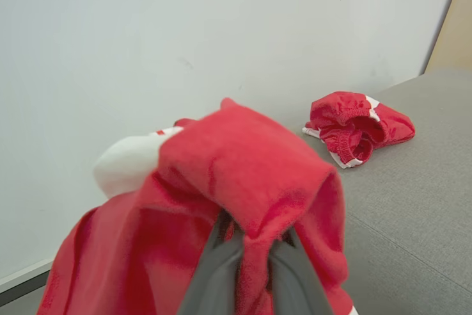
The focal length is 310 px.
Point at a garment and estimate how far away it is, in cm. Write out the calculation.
Position in the image: (357, 125)
Opposite edges: (339, 92), (371, 154)
Size in the image = √((371 − 339)² + (154 − 92)²) = 70 px
Actual size ≈ 12.4 cm
Depth = focal length × actual size ÷ size in the image = 310 × 12.4 ÷ 70 = 54.9 cm
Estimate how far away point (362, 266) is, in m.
0.48
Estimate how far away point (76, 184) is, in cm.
65.5
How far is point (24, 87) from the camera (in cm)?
51.0
